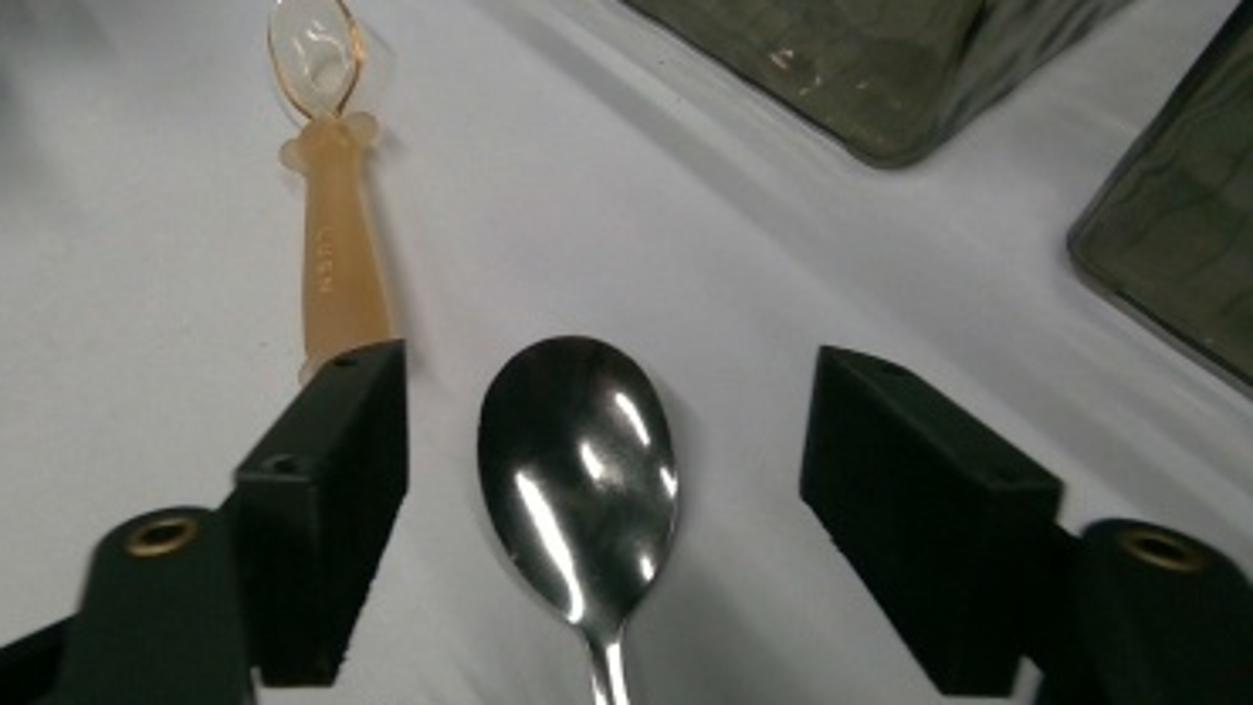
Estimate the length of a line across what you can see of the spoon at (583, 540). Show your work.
Real size ≈ 2.9 cm
Edge pixels: (502, 540), (668, 540)
Size in the image = 668 − 502 = 166 px
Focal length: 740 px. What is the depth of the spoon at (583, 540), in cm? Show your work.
Depth = focal length × real size ÷ size in the image = 740 × 2.9 ÷ 166 = 12.9 cm
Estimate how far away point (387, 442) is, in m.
0.091
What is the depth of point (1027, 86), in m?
0.170
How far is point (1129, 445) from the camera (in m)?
0.129
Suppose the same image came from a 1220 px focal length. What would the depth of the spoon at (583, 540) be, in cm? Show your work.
Depth = focal length × real size ÷ size in the image = 1220 × 2.9 ÷ 166 = 21.3 cm
